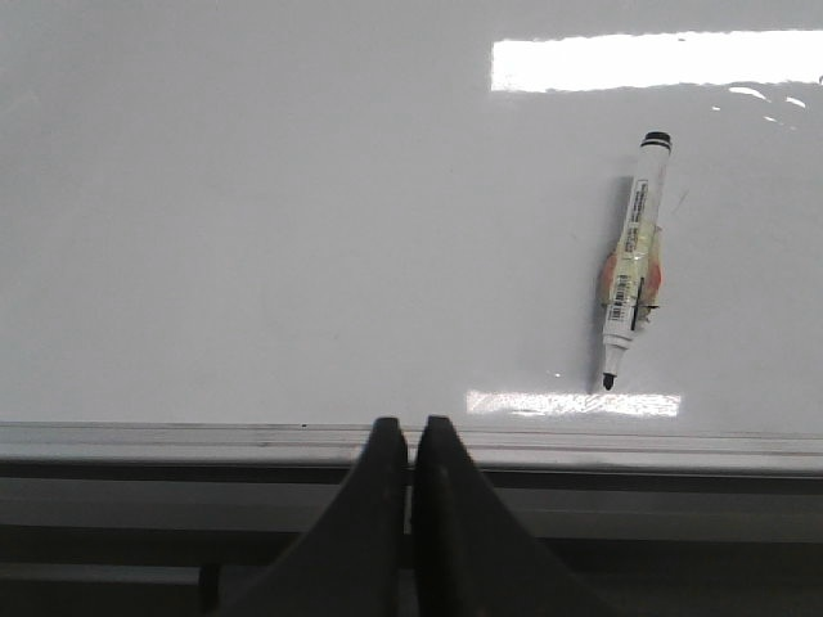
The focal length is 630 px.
Query: Lateral shift needed to align the end effector with the marker at (633, 264)? Round it.
Result: Right 11 cm
Query: fingertips to the marker at (633, 264), forward component along the gripper's axis only? Round it.
Result: About 20 cm
